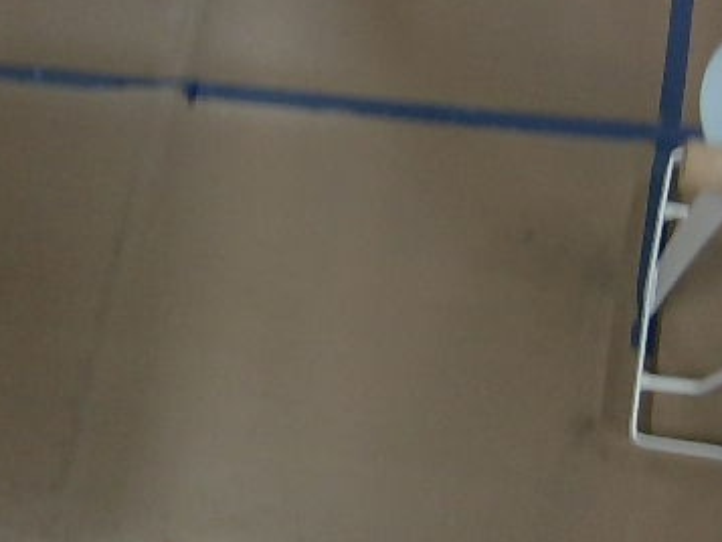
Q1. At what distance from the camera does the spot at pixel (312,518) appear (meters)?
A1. The spot at pixel (312,518) sits about 0.420 meters away.

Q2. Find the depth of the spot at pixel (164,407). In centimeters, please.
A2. The depth is 44.3 centimeters.

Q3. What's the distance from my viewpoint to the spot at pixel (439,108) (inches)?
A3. Maybe 17.9 inches.

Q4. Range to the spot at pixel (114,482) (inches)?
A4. Roughly 17.3 inches.

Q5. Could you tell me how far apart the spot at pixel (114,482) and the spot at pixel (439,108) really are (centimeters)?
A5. Close to 23.5 centimeters.

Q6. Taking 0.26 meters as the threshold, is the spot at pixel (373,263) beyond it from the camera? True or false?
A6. true

